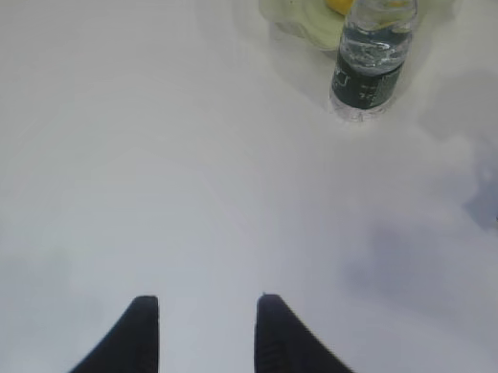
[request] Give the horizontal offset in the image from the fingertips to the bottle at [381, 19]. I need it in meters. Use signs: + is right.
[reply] +0.143
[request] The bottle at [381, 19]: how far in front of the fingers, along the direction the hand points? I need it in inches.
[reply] 12.2
